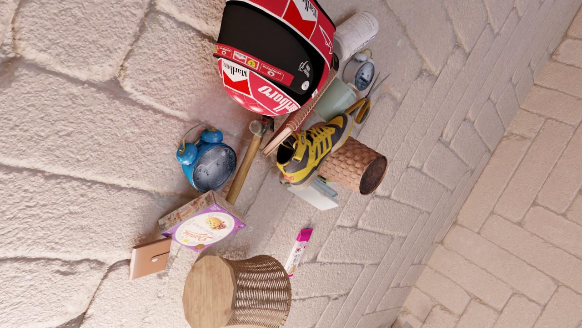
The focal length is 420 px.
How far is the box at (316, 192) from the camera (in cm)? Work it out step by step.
Edge pixels: (287, 186), (338, 205)
Physical span ≈ 15.9 cm
Span in pixels = √((338 - 287)² + (205 - 186)²) = 54 px
Depth = focal length · physical span / span in pixels = 420 · 15.9 / 54 = 123.7 cm
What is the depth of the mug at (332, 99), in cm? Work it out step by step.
Edge pixels: (348, 85), (322, 118)
Physical span ≈ 11.4 cm
Span in pixels = √((348 - 322)² + (118 - 85)²) = 42 px
Depth = focal length · physical span / span in pixels = 420 · 11.4 / 42 = 114.0 cm
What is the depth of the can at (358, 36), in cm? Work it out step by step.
Edge pixels: (332, 51), (376, 19)
Physical span ≈ 13.7 cm
Span in pixels = √((376 - 332)² + (51 - 19)²) = 54 px
Depth = focal length · physical span / span in pixels = 420 · 13.7 / 54 = 106.6 cm
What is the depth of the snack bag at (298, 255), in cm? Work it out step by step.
Edge pixels: (308, 228), (288, 276)
Physical span ≈ 17.8 cm
Span in pixels = √((308 - 288)² + (276 - 228)²) = 52 px
Depth = focal length · physical span / span in pixels = 420 · 17.8 / 52 = 143.8 cm
